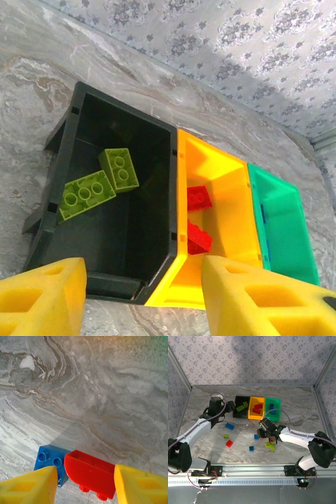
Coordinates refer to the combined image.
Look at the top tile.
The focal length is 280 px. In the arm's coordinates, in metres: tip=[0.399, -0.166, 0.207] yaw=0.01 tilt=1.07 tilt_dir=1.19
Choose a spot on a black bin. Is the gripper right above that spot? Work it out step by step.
Black bin: at (121, 266)
Going straight down, the gripper lands at: (14, 297)
Error right in the image ≈ 0.101 m
Error up in the image ≈ 0.035 m
Image right, in the arm's axes = (cos(yaw), sin(yaw)) = (cos(0.01), sin(0.01)) = (1.000, 0.010)
Image up, in the arm's axes = (-sin(yaw), cos(yaw)) = (-0.010, 1.000)
Move = error right · image right + error up · image up = 0.101 · (1.000, 0.010) + 0.035 · (-0.010, 1.000) = (0.101, 0.036) m
Target = tip + move = (0.399, -0.166) + (0.101, 0.036) = (0.500, -0.130) m
Distance to move = √(0.101² + 0.036²) = 0.107 m
Lined up (within 0.02 m)? 0.107 ≥ 0.02, so no
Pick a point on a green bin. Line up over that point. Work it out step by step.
Green bin: at (285, 231)
Going straight down, the gripper lands at: (14, 297)
Error right in the image ≈ 0.349 m
Error up in the image ≈ 0.100 m
Image right, in the arm's axes = (cos(yaw), sin(yaw)) = (cos(0.01), sin(0.01)) = (1.000, 0.010)
Image up, in the arm's axes = (-sin(yaw), cos(yaw)) = (-0.010, 1.000)
Move = error right · image right + error up · image up = 0.349 · (1.000, 0.010) + 0.100 · (-0.010, 1.000) = (0.348, 0.103) m
Target = tip + move = (0.399, -0.166) + (0.348, 0.103) = (0.747, -0.063) m
Distance to move = √(0.348² + 0.103²) = 0.363 m
Lined up before the move (within 0.02 m)? 0.363 ≥ 0.02, so no
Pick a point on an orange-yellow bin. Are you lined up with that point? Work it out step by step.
Orange-yellow bin: at (222, 168)
Going straight down, the gripper lands at: (14, 297)
Error right in the image ≈ 0.214 m
Error up in the image ≈ 0.160 m
Image right, in the arm's axes = (cos(yaw), sin(yaw)) = (cos(0.01), sin(0.01)) = (1.000, 0.010)
Image up, in the arm's axes = (-sin(yaw), cos(yaw)) = (-0.010, 1.000)
Move = error right · image right + error up · image up = 0.214 · (1.000, 0.010) + 0.160 · (-0.010, 1.000) = (0.212, 0.162) m
Target = tip + move = (0.399, -0.166) + (0.212, 0.162) = (0.611, -0.004) m
Distance to move = √(0.212² + 0.162²) = 0.267 m
Lined up (within 0.02 m)? 0.267 ≥ 0.02, so no
